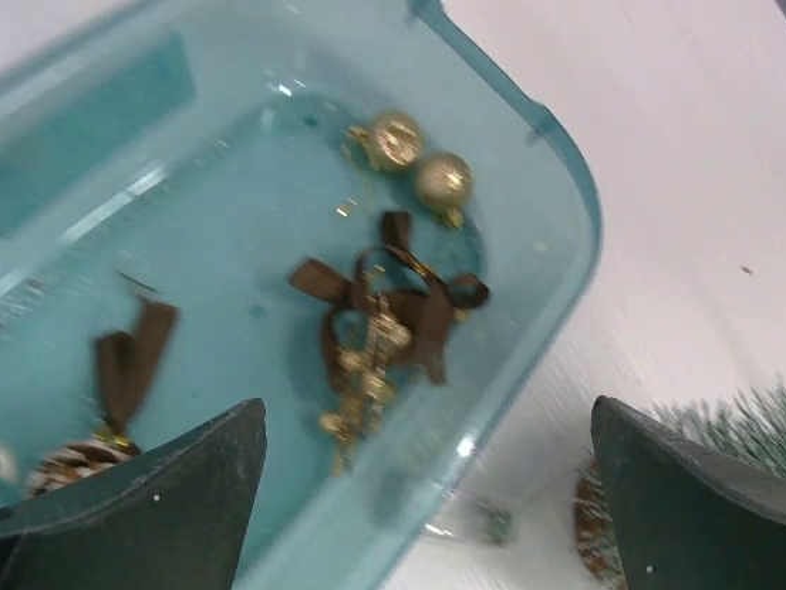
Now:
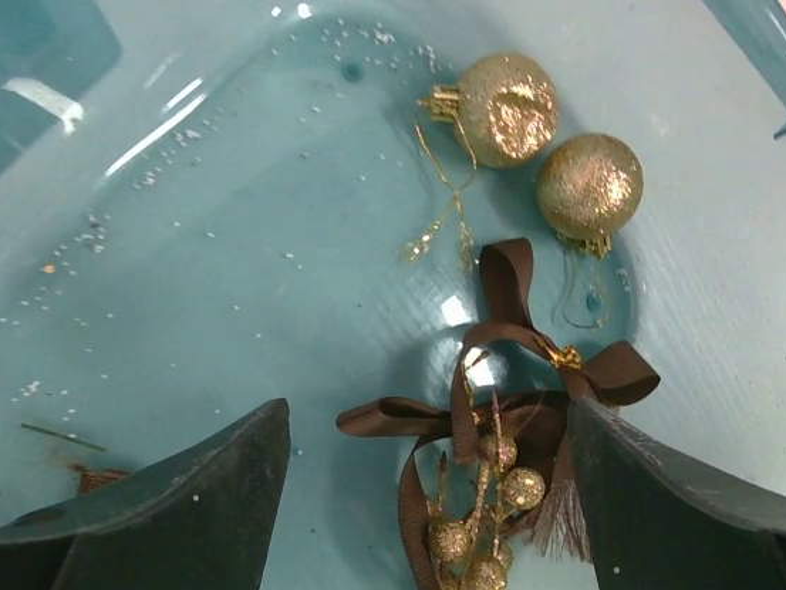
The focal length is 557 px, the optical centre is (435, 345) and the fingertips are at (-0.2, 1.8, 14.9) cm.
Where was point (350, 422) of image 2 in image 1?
[294, 276]
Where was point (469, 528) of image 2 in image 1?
[365, 358]
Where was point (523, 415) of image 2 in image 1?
[400, 299]
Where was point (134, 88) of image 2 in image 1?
[198, 117]
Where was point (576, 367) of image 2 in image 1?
[435, 276]
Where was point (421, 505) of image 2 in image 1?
[333, 344]
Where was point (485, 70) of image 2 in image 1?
[380, 117]
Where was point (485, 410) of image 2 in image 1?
[377, 294]
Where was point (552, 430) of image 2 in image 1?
[419, 310]
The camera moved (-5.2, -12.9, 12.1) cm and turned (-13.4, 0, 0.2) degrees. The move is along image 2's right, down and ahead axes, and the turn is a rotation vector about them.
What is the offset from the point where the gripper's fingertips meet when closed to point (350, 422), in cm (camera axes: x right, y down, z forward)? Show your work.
Match in image 1: (294, 276)
Lens distortion: small
Corrected for the turn = (294, 276) rotated by (13.4, 0, -0.2) degrees = (285, 138)
Parallax in y = 138 - 422 = -284 px
Pixels from centre = 138 - 345 = -207 px
Depth = (focal length * move down - pixels from centre * move ahead) / parallax = (557 * (-12.9) - (-207) * 12.1) / (-284) = (-7185.3 - (-2504.7)) / (-284) = -4680.6 / (-284) = 16.5 cm
Right of the camera = (x - centre x) * depth / focal length = (350 - 435) * 16.5 / 557 = -2.5 cm
Down from the camera = (y - centre y) * depth / focal length = (422 - 345) * 16.5 / 557 = 2.3 cm
Offset = (right, down, depth) - fingertips = (-2.5, 2.3, 16.5) - (-0.2, 1.8, 14.9) = (-2.3, 0.5, 1.6) cm
Is that point where the fingertips would close? maybe
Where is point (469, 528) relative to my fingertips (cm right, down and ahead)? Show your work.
Match in image 1: (365, 358)
Lens distortion: small
Corrected for the turn = (365, 358) rotated by (13.4, 0, -0.2) degrees = (363, 226)
Parallax in y = 226 - 528 = -302 px
Pixels from centre = 226 - 345 = -119 px
Depth = (focal length * move down - pixels from centre * move ahead) / parallax = (557 * (-12.9) - (-119) * 12.1) / (-302) = (-7185.3 - (-1439.9)) / (-302) = -5745.4 / (-302) = 19.0 cm
Right of the camera = (x - centre x) * depth / focal length = (469 - 435) * 19.0 / 557 = 1.2 cm
Down from the camera = (y - centre y) * depth / focal length = (528 - 345) * 19.0 / 557 = 6.2 cm
Offset = (right, down, depth) - fingertips = (1.2, 6.2, 19.0) - (-0.2, 1.8, 14.9) = (1.4, 4.4, 4.1) cm
Is that point where the fingertips would close? no
